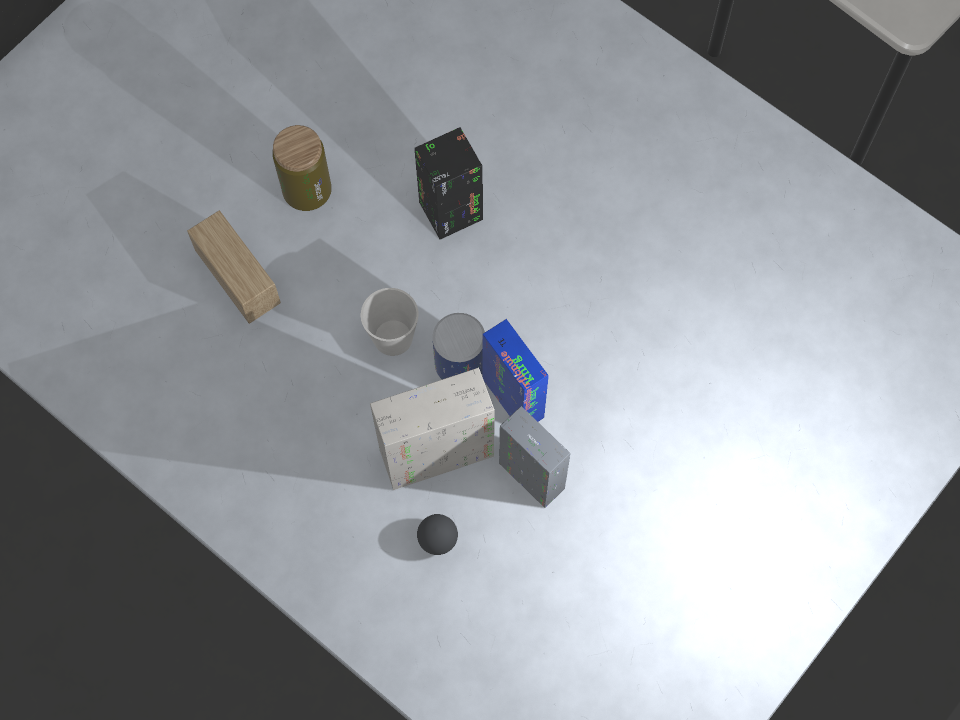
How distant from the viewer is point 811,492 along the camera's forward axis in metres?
2.249

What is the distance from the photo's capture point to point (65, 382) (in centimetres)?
231.2

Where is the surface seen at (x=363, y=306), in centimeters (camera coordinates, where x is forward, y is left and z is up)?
(225.5, 16.5, 7.6)

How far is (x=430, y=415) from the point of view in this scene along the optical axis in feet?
6.802

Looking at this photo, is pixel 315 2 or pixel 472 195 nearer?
pixel 472 195

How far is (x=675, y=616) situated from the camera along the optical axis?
218.8 cm

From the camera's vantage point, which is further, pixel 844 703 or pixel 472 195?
pixel 844 703

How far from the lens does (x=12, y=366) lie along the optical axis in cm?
232.1

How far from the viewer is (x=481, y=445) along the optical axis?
7.216 feet

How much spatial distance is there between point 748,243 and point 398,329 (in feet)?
1.771

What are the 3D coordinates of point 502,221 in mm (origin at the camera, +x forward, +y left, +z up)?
(2400, -34, 209)

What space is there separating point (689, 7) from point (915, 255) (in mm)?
1205

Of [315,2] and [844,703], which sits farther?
[844,703]

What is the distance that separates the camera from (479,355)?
2.221 meters

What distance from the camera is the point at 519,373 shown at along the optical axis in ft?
6.963

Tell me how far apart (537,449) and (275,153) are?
58.5cm

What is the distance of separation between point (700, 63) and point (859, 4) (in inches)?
21.01
